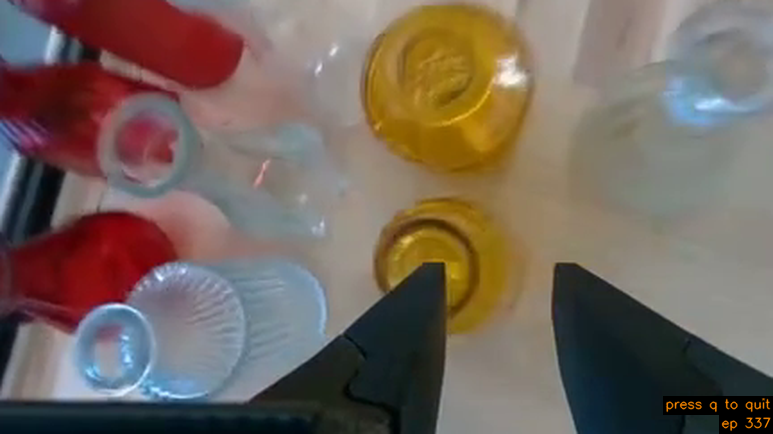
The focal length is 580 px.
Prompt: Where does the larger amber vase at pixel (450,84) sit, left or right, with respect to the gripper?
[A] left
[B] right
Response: A

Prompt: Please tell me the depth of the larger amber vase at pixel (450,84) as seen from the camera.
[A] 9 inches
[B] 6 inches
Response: A

